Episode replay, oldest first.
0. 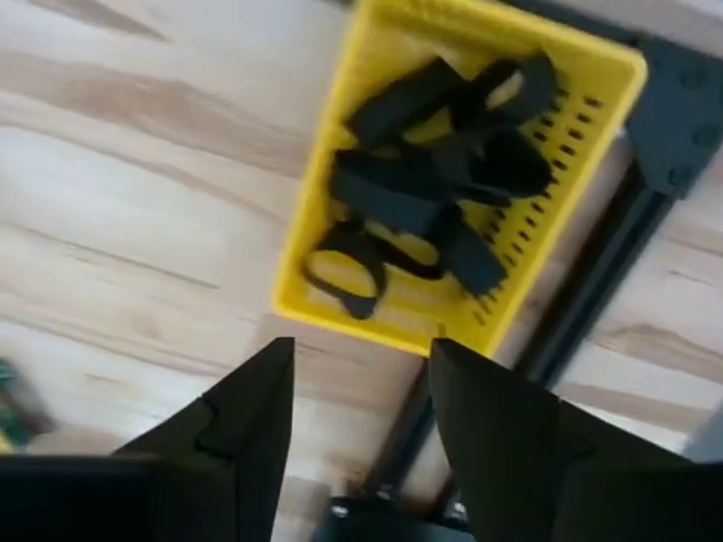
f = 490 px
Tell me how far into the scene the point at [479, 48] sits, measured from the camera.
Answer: It's about 23.3 cm away.
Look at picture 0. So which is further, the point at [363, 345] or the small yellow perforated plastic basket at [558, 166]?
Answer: The point at [363, 345] is farther.
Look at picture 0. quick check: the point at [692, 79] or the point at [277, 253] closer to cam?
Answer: The point at [692, 79], it seems.
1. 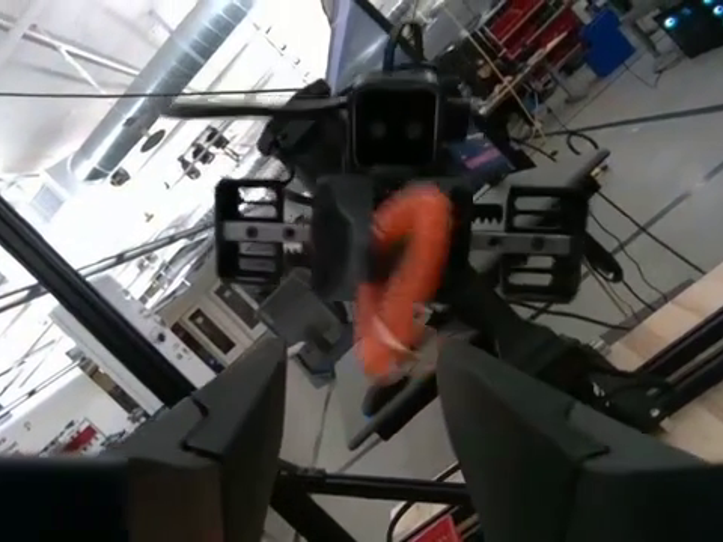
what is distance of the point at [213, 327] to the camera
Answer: Somewhere near 421.9 cm.
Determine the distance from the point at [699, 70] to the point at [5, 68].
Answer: Approximately 478.9 cm.
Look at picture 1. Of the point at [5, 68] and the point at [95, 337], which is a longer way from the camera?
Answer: The point at [5, 68] is the more distant one.
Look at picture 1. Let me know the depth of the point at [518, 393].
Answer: Estimated at 7.8 cm.
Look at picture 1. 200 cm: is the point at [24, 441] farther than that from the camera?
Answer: Yes
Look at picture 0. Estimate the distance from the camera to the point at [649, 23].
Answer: Estimated at 24.0 cm.
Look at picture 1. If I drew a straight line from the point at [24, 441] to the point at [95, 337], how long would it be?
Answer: ~454.6 cm
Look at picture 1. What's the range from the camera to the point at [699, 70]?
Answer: 396.8 cm.
